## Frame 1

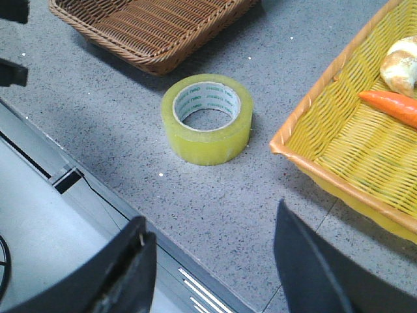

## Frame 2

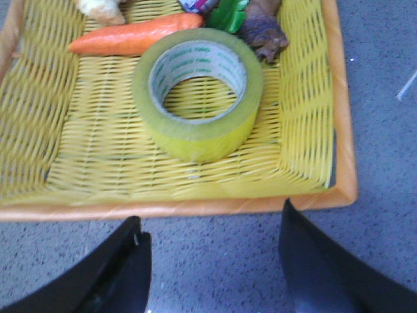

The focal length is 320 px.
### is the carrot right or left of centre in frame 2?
left

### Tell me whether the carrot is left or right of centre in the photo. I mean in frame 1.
right

